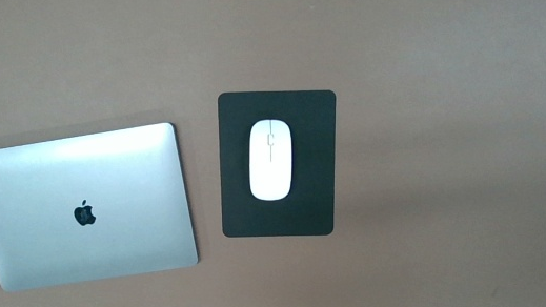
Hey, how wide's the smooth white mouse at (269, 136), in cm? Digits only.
5.9
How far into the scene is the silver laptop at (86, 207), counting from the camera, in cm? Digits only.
59.1
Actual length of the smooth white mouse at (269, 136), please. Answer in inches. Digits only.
4.5
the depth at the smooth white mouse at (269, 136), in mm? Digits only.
562
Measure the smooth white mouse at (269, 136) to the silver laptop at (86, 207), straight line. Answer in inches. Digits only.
11.2
